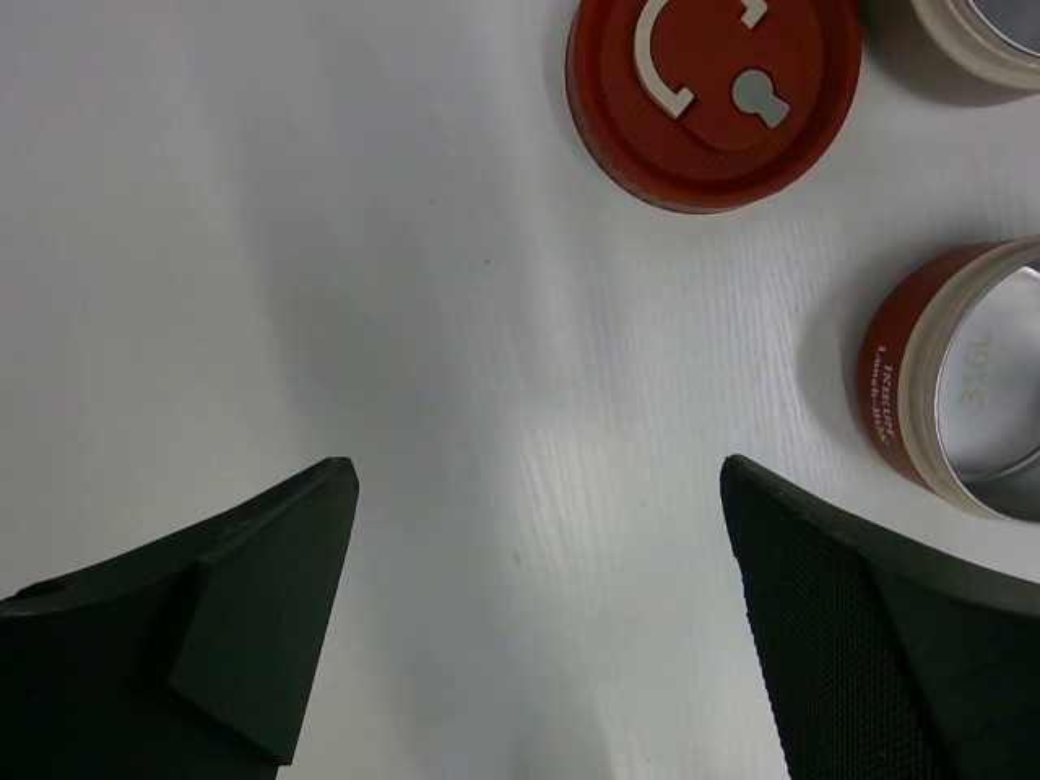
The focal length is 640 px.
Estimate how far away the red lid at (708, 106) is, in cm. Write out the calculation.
Physical size ≈ 11.0 cm
Opposite edges: (571, 106), (849, 106)
Apparent size = 849 − 571 = 278 px
Distance = focal length × physical size / apparent size = 640 × 11.0 / 278 = 25.3 cm
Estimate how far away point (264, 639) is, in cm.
10.2
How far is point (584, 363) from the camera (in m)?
0.278
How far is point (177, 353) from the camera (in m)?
0.266
